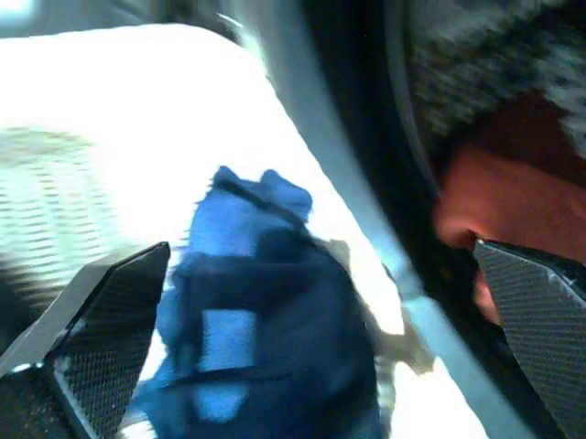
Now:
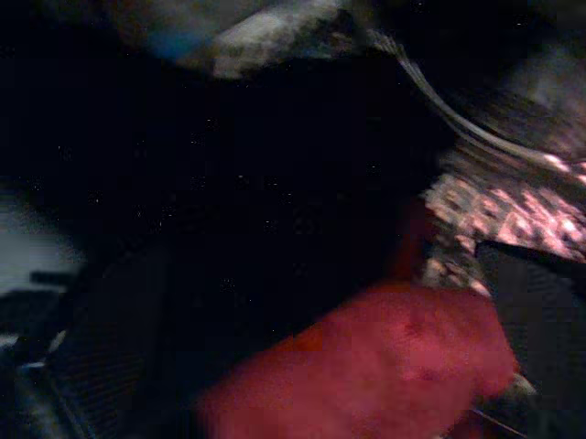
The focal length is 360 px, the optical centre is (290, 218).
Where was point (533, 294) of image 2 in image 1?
on the gripper
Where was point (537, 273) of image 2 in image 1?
on the gripper
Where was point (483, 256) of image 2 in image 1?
on the gripper
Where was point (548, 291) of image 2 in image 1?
on the gripper
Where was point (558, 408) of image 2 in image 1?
on the gripper
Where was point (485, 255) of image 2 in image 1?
on the gripper
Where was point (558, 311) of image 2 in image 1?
on the gripper
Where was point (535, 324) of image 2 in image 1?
on the gripper
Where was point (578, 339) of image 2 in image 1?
on the gripper
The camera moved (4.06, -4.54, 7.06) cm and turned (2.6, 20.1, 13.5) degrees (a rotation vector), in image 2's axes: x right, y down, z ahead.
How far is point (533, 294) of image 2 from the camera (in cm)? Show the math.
Match in image 1: it moves with the camera, so can't triangulate
Depth ≈ 8.1 cm
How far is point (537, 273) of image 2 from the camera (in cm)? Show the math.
Match in image 1: it moves with the camera, so can't triangulate
Depth ≈ 7.9 cm
